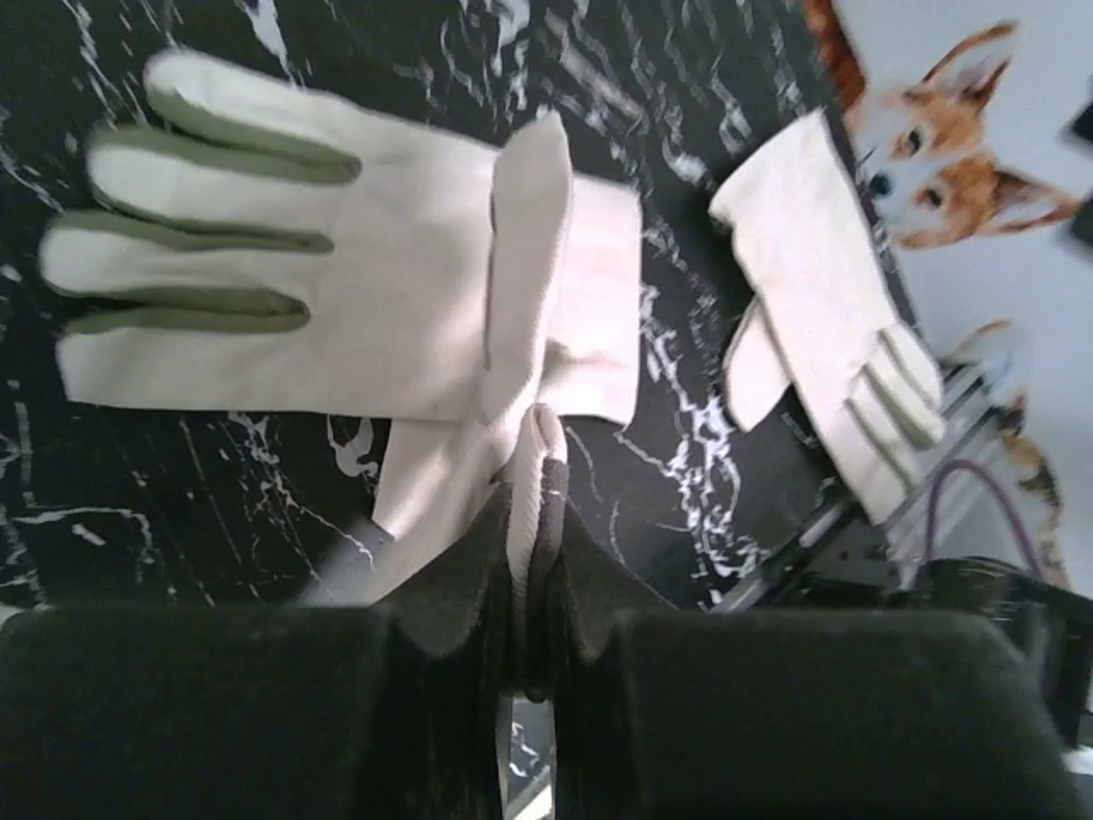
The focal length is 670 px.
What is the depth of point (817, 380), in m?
0.431
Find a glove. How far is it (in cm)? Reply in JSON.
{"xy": [866, 380], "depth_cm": 46.2}
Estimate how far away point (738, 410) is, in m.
0.400
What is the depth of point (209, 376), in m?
0.246
